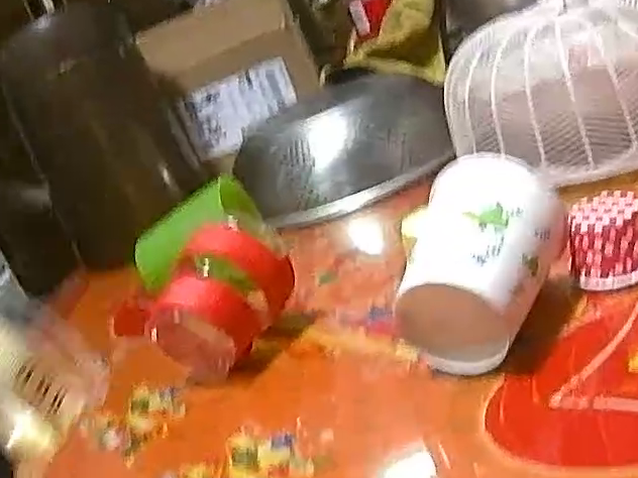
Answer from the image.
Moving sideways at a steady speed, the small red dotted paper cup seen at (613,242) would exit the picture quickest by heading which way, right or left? Right.
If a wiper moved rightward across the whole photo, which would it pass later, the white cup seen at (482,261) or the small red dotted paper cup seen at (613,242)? The small red dotted paper cup.
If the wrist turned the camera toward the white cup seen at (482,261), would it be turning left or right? Right.
